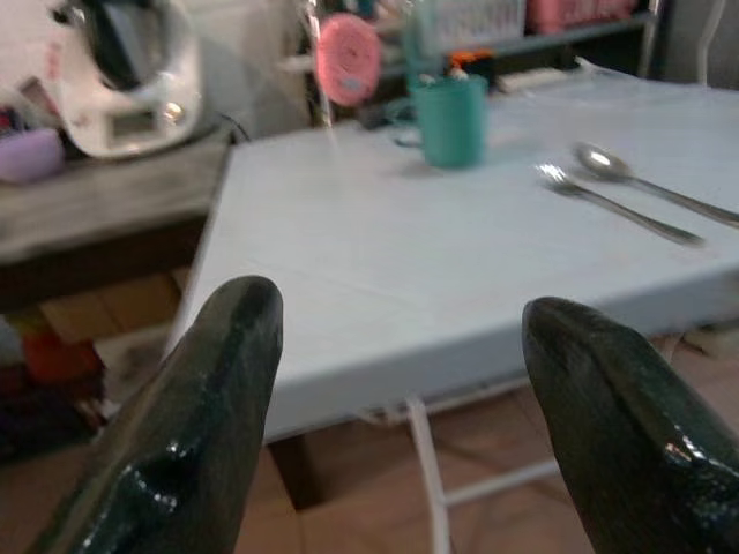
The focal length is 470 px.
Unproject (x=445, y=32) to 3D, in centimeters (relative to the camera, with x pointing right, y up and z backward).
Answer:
(14.2, 46.5, -89.5)

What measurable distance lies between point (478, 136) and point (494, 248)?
20.4 centimetres

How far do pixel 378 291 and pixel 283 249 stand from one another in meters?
0.132

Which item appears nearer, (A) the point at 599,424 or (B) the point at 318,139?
(A) the point at 599,424

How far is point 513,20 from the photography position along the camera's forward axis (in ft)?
3.001

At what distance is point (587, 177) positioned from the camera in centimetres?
45.2

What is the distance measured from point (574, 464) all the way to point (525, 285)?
0.788ft

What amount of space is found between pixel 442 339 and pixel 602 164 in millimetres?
283

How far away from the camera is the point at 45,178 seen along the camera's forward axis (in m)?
0.919

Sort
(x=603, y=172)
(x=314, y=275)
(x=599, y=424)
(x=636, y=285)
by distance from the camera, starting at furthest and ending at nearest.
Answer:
(x=603, y=172)
(x=314, y=275)
(x=636, y=285)
(x=599, y=424)

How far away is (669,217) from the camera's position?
35.8cm

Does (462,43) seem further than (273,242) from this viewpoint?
Yes

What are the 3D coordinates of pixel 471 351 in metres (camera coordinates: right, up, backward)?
(0.059, -0.045, -0.275)

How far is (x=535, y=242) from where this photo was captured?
35.9cm

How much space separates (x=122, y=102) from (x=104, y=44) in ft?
0.351

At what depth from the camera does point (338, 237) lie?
432 millimetres

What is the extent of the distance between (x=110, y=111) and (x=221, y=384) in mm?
1051

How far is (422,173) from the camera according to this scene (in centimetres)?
55.2

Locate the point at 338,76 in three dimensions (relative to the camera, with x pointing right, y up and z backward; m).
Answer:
(-0.058, 0.356, -0.839)

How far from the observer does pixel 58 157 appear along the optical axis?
36.49 inches

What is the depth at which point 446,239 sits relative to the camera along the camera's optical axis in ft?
1.275

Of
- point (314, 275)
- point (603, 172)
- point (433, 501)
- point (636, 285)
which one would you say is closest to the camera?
point (636, 285)
